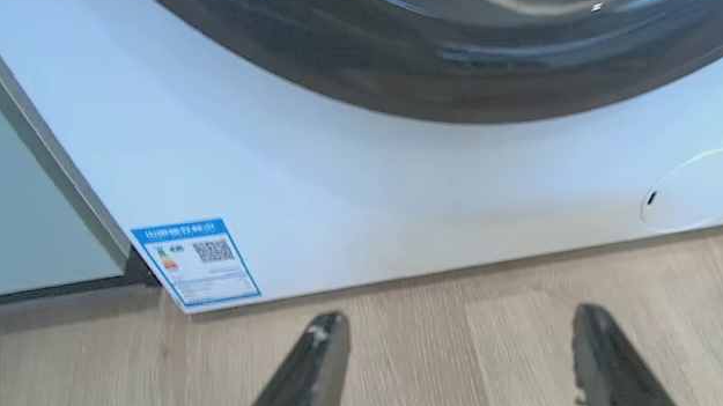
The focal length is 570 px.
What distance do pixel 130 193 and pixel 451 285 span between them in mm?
290

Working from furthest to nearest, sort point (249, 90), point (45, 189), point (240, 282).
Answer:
point (240, 282) → point (45, 189) → point (249, 90)

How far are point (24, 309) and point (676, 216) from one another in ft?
2.140

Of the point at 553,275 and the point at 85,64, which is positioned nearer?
the point at 85,64

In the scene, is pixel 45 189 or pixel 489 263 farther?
pixel 489 263

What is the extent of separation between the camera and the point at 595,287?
53.1 cm

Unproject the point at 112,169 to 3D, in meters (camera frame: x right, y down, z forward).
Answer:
(-0.161, -0.021, 0.416)

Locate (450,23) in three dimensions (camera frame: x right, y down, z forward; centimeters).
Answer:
(5.0, -10.0, 32.0)

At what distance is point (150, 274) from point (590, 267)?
412mm

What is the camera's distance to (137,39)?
34.5 cm

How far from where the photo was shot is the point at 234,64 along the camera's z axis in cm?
35.7

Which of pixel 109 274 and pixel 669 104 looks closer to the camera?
pixel 669 104

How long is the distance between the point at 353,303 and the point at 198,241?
162mm

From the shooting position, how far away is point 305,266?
511 millimetres

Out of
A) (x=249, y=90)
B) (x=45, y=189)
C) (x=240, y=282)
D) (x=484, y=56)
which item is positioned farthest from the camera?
(x=240, y=282)

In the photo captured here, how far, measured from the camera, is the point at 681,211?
1.638 ft

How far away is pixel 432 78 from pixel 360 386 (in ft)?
0.964

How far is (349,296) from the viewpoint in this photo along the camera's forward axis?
0.569 metres

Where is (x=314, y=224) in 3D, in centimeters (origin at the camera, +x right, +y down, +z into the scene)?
(-3.6, 1.8, 46.8)

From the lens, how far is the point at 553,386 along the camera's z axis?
18.48 inches

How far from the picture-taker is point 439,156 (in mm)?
420

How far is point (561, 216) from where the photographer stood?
48.6 cm

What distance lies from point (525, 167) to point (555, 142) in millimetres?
31
